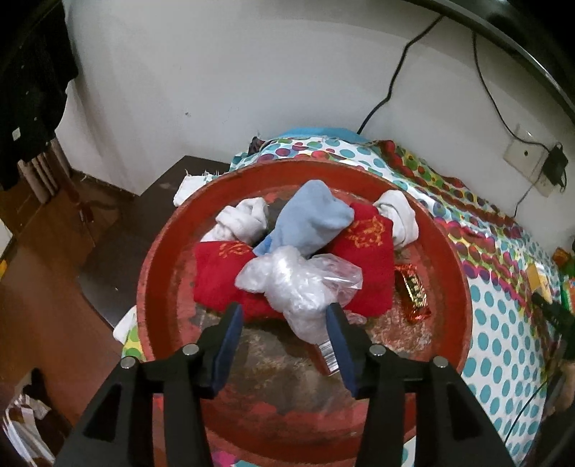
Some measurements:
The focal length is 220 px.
Q1. Quick one: depth of the spot at pixel (109,269)?
A1. The spot at pixel (109,269) sits 14.5 in from the camera.

Q2. The spot at pixel (394,222) and the spot at pixel (341,125): how much farther off is the second one?
A2. Taking the spot at pixel (394,222) as the reference, the spot at pixel (341,125) is farther away by 6.7 in.

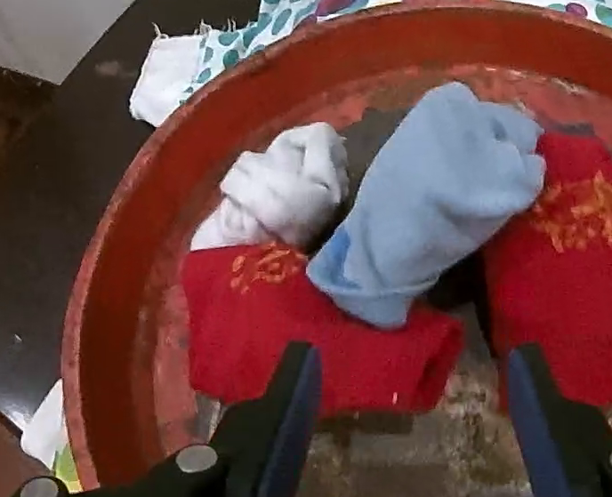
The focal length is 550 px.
Q3. Quick one: depth of the spot at pixel (68,69)?
A3. The spot at pixel (68,69) sits 40.0 in from the camera.

Q4. The spot at pixel (374,236) and the spot at pixel (51,396): how much farther off is the second one?
A4. Taking the spot at pixel (374,236) as the reference, the spot at pixel (51,396) is farther away by 8.4 in.

